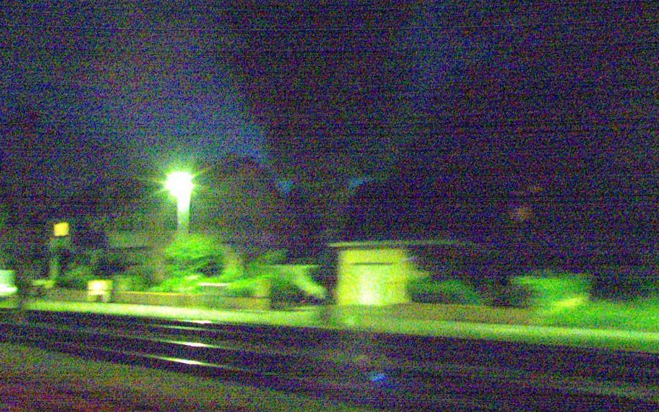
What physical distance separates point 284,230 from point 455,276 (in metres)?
21.6

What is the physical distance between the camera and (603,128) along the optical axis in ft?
111

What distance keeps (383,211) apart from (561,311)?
32.6 meters

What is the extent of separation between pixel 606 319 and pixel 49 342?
1616 centimetres

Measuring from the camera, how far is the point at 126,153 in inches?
715

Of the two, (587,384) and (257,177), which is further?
(257,177)

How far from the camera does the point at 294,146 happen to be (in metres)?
15.7

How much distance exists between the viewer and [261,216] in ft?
148

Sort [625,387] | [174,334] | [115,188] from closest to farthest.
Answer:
[625,387] < [174,334] < [115,188]

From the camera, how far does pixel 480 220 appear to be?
44547mm

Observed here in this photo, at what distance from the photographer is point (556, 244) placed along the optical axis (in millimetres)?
30368

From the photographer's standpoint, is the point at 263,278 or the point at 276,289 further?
the point at 263,278

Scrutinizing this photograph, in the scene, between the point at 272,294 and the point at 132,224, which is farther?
the point at 132,224

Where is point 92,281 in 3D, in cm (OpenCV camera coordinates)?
(-1684, 514, 4154)

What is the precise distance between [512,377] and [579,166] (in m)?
23.5

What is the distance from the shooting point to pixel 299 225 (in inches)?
1910

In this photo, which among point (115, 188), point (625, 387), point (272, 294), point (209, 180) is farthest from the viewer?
point (115, 188)

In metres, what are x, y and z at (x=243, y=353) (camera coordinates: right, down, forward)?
(-1.76, 2.92, 12.11)

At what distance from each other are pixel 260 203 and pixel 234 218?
3020 millimetres

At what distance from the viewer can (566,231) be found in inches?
1206

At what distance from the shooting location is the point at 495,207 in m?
41.5

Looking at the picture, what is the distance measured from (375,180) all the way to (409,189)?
3387cm

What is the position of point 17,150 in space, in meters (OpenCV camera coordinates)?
(-9.38, -1.63, 17.62)
